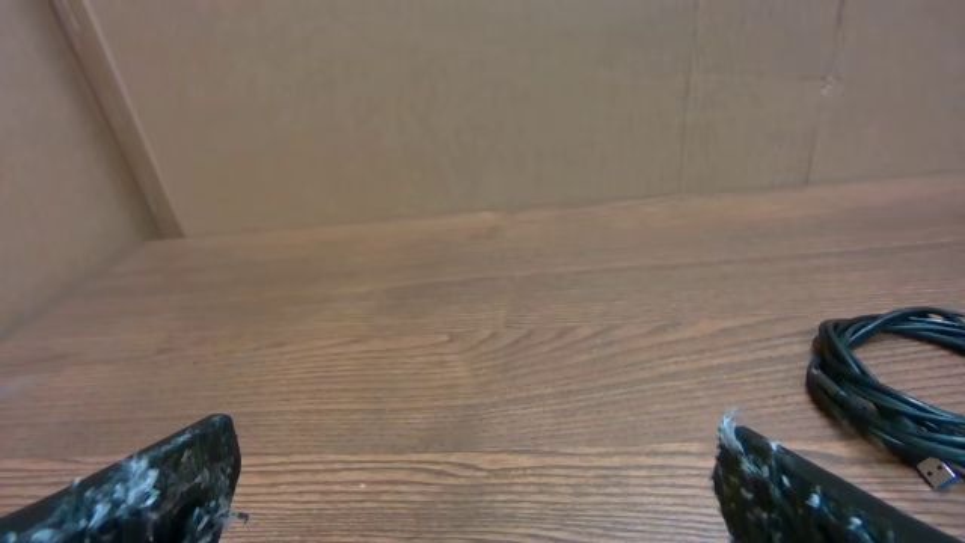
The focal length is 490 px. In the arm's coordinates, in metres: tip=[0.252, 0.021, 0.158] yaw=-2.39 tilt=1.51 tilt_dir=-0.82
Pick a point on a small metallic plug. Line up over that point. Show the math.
Small metallic plug: pixel (940, 475)
Going straight down, the gripper lands: below the image
Error right in the image ≈ 0.213 m
Error up in the image ≈ 0.096 m
Image right, in the arm's axes = (cos(yaw), sin(yaw)) = (cos(-2.39), sin(-2.39)) = (-0.731, -0.683)
Image up, in the arm's axes = (-sin(yaw), cos(yaw)) = (0.683, -0.731)
Move = error right * image right + error up * image up = 0.213 * (-0.731, -0.683) + 0.096 * (0.683, -0.731) = (-0.090, -0.216) m
Target = tip + move = (0.252, 0.021) + (-0.090, -0.216) = (0.162, -0.195) m
Length of the move = sqrt((-0.090)^2 + (-0.216)^2) = 0.234 m
Lined up already (within 0.02 m)? 0.234 >= 0.02, so no
